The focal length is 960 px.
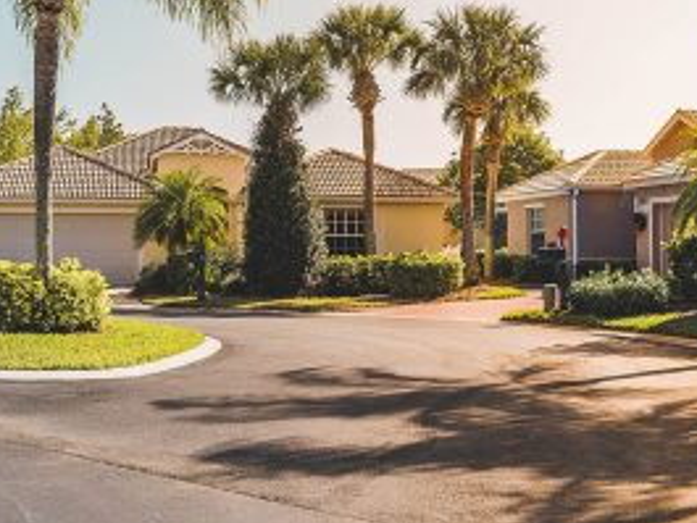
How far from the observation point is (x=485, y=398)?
407 inches

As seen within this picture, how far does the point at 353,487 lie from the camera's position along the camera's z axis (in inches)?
258

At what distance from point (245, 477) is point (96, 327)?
29.9 ft

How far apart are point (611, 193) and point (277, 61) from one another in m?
12.0

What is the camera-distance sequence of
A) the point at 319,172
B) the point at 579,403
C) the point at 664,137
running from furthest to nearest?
the point at 319,172, the point at 664,137, the point at 579,403

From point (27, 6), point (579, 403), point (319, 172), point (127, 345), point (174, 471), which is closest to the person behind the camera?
point (174, 471)

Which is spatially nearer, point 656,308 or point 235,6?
point 235,6

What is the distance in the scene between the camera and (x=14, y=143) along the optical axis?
6570 centimetres

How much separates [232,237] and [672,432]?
28.0 metres

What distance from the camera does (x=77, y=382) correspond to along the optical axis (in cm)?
1103

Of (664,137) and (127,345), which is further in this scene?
(664,137)

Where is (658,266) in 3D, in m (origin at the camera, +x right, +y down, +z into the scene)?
(8.63, 0.10, 27.38)

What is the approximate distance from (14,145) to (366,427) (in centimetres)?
6237

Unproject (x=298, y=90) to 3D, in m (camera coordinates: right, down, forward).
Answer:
(-1.64, -5.51, 30.42)

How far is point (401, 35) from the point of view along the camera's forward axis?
3175 centimetres

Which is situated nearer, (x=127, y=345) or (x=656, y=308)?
(x=127, y=345)

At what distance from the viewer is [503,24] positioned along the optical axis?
30.9m

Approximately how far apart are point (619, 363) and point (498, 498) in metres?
7.61

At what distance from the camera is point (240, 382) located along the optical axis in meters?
11.3

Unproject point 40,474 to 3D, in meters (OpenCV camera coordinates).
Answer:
(-2.20, 1.51, 6.83)

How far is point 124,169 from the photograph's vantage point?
3721 cm

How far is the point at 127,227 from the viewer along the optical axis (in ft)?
108

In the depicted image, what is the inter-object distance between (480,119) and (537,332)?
561 inches
